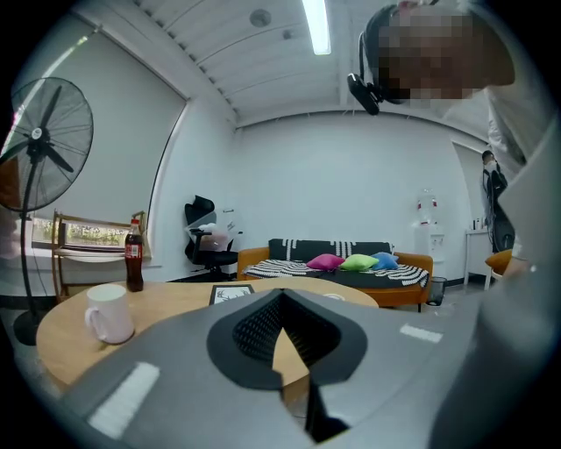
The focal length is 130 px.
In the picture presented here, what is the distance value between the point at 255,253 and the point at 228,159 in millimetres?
1753

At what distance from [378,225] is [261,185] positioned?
1701mm

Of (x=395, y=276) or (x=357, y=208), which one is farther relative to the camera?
(x=357, y=208)

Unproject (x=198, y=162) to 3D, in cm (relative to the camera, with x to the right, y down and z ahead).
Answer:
(-112.9, -85.0, 151.6)

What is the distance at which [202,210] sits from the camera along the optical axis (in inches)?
62.18

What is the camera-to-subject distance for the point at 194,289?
1.357 feet

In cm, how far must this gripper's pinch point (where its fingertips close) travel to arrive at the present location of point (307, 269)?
114.2

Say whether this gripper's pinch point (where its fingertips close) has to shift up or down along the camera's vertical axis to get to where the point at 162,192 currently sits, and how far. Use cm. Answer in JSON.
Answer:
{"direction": "up", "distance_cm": 40.3}

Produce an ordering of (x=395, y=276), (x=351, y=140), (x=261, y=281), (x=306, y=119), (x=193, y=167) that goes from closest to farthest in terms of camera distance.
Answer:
1. (x=261, y=281)
2. (x=395, y=276)
3. (x=193, y=167)
4. (x=351, y=140)
5. (x=306, y=119)

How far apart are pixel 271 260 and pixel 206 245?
0.76 metres

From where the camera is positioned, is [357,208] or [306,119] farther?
[306,119]

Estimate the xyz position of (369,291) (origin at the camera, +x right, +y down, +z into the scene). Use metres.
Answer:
(0.628, 0.477, 0.795)

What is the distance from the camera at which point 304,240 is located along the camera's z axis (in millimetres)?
1642

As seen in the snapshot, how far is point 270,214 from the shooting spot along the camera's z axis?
72.88 inches

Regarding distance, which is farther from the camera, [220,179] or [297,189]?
[220,179]

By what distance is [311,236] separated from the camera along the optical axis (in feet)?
5.46

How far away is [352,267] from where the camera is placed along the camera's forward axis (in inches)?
42.65

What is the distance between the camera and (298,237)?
171.0cm

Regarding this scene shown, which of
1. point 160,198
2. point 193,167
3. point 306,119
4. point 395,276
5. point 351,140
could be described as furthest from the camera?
point 306,119

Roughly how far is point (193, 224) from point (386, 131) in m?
3.00

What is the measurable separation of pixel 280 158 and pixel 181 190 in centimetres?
143.7

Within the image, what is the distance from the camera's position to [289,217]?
1771mm

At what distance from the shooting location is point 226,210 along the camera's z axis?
174.6 cm

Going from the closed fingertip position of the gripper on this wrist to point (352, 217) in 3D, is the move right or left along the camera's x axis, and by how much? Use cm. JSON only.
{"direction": "right", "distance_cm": 87.8}

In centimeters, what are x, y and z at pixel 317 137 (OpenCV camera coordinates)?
(54.5, -135.6, 177.6)

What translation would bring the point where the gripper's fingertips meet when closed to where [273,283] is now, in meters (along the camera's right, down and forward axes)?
(-0.051, 0.221, 0.482)

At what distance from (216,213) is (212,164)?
29.66 inches
